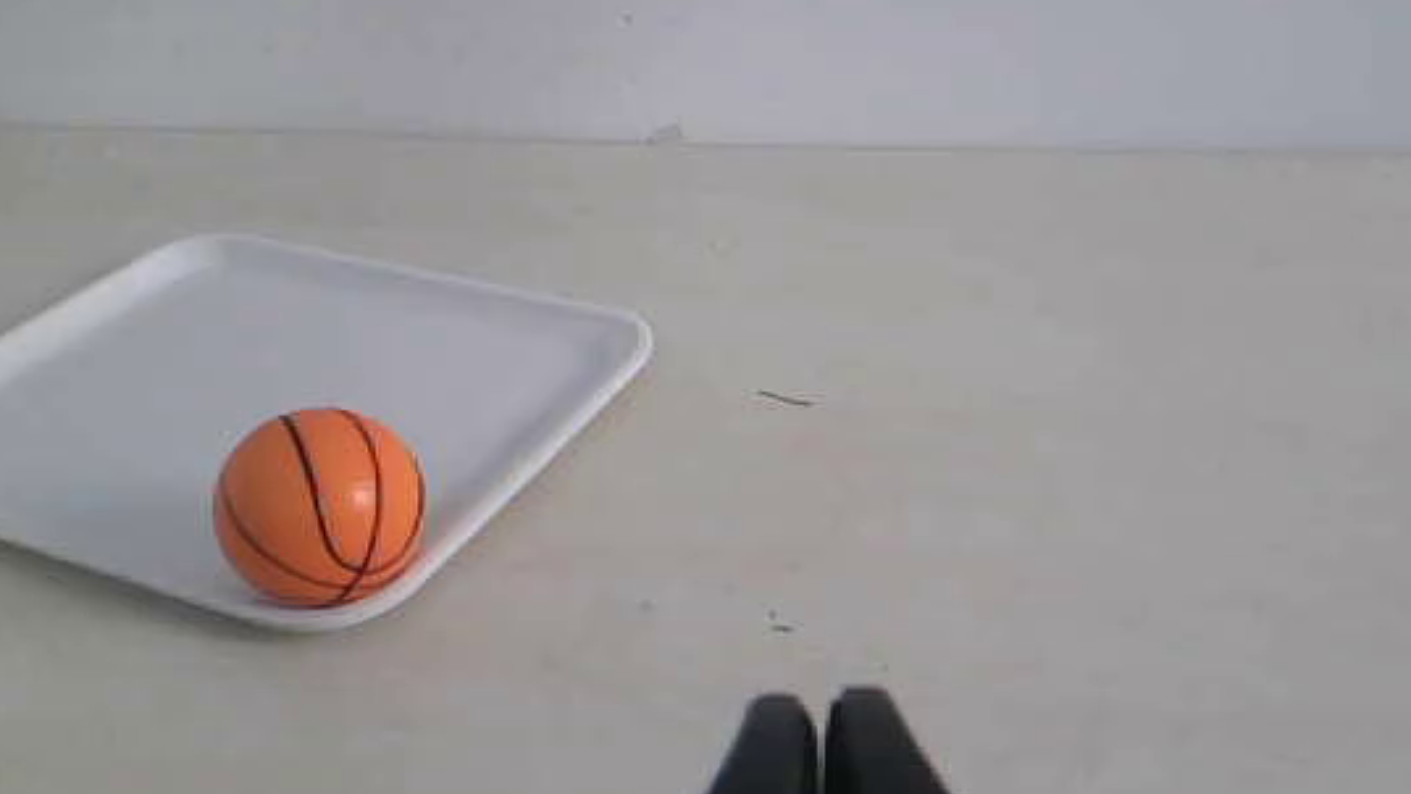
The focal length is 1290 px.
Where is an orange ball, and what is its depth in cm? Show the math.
Position in the image: (316, 508)
Edges: (319, 411), (319, 608)
Size in the image = 608 - 411 = 197 px
True size ≈ 5.8 cm
Depth = focal length · true size / size in the image = 1290 · 5.8 / 197 = 38.0 cm
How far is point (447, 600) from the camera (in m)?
0.40
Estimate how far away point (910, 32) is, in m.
0.64
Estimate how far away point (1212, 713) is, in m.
0.35
